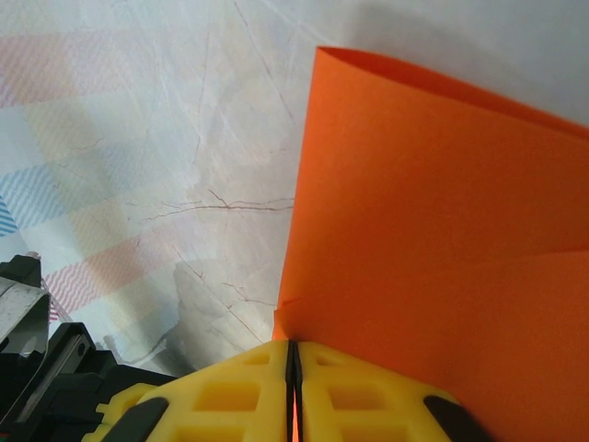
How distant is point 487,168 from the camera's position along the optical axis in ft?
0.142

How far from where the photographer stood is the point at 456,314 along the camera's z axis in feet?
0.179

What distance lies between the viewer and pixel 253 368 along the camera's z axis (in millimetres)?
73

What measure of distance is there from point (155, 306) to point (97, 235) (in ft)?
0.192

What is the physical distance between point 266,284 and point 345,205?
3.9 centimetres

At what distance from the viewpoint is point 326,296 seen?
74 millimetres

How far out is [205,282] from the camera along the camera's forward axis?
119 millimetres

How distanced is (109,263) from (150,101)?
13.6cm

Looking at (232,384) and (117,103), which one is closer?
(232,384)

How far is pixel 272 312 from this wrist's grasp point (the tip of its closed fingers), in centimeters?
1.3

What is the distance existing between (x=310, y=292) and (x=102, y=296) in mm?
230

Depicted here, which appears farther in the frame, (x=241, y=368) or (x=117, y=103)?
(x=117, y=103)

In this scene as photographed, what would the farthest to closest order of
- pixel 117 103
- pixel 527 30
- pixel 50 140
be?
1. pixel 50 140
2. pixel 117 103
3. pixel 527 30

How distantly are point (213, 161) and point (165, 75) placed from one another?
0.024 metres

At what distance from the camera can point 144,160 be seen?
11.4 cm

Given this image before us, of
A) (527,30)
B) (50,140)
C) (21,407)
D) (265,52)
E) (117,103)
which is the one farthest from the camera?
(50,140)

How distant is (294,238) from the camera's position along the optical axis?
75mm

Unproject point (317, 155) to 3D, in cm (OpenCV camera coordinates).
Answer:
(0.5, -1.1, 6.1)

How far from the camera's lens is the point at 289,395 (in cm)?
7.1

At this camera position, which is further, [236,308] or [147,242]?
[147,242]

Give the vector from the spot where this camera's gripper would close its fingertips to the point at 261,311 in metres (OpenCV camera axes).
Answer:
(-0.009, -0.010, 0.007)

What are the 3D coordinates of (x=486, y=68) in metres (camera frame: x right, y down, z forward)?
(0.022, -0.017, 0.040)

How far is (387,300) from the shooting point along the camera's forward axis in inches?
2.50

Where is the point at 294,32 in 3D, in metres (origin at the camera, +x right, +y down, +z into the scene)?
(0.001, -0.029, 0.056)

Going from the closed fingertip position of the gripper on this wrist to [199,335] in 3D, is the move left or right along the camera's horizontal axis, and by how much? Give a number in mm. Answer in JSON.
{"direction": "left", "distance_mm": 38}

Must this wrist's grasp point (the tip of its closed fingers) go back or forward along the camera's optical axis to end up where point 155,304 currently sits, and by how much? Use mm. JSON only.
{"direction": "forward", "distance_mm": 78}

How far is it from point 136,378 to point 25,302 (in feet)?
0.203
